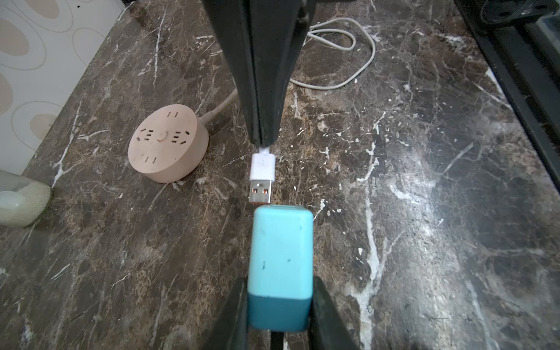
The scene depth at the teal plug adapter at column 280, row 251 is 7.9 cm.
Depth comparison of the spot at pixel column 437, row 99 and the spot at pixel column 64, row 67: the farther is the spot at pixel column 64, row 67.
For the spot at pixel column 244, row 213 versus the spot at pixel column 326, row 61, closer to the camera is the spot at pixel column 244, row 213.
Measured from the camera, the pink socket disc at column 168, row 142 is 24.8 cm away.
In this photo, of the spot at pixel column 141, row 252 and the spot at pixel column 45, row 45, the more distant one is the spot at pixel column 45, row 45.
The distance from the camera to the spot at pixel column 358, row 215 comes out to 19.1 cm.
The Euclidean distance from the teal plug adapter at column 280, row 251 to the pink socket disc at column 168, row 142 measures 22.9 cm.
